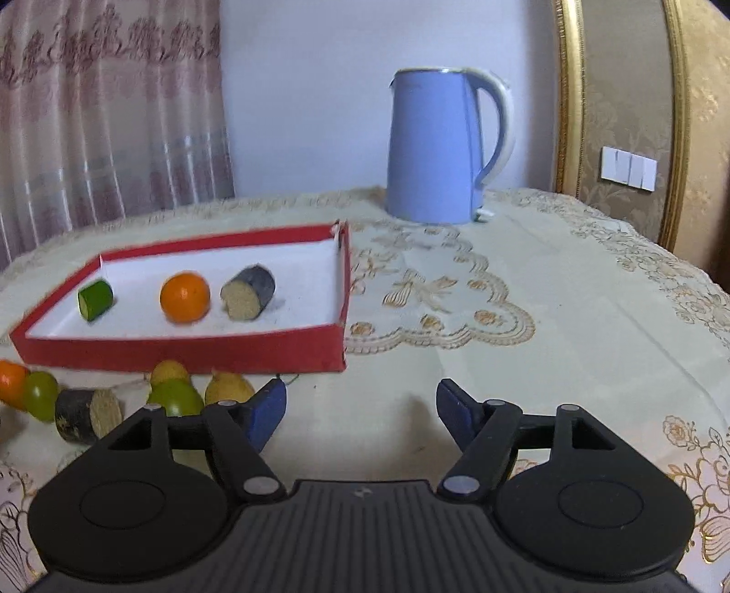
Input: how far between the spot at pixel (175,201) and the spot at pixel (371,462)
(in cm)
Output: 132.8cm.
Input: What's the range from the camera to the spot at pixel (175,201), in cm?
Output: 115.0cm.
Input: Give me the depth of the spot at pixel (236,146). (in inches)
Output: 48.4in.
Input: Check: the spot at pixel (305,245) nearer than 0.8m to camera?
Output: Yes.
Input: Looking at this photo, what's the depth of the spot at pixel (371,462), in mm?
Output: 150mm.
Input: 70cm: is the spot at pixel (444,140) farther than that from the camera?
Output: No.
